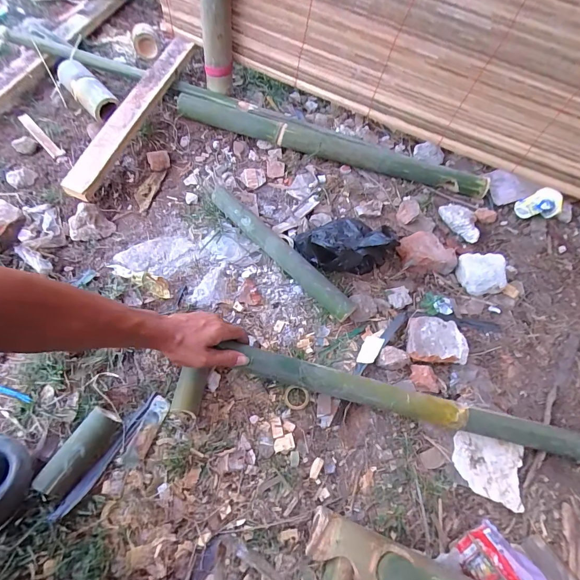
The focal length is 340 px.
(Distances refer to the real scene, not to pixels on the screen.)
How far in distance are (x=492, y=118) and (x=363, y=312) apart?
1.655 ft

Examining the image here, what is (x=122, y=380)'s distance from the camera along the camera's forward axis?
536 millimetres

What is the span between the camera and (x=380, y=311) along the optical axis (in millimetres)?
667

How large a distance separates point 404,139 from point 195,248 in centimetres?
66.2

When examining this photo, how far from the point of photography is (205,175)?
791 millimetres

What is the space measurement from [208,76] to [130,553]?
3.263ft

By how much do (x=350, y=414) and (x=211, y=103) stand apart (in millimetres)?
761

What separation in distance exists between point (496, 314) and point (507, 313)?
0.025 metres

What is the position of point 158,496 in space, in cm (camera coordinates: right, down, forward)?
(-18.2, 28.7, 46.9)

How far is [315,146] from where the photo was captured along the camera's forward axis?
828 mm

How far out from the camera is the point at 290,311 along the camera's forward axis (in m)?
0.661

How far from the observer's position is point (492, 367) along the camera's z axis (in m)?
0.634

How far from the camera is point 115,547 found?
0.448 m

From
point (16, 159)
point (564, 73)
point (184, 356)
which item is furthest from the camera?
point (16, 159)

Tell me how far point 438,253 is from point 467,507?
1.498ft

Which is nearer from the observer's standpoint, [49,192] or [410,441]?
[410,441]

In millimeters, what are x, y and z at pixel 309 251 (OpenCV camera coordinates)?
(38, -73, 653)

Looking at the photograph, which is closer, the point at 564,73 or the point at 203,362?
the point at 203,362

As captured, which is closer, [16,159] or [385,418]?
[385,418]

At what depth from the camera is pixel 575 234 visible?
0.821m

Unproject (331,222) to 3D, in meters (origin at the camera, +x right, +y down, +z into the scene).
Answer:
(0.091, -0.148, 0.745)

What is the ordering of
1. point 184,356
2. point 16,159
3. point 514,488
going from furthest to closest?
point 16,159
point 514,488
point 184,356

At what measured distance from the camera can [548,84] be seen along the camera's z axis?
2.149 ft
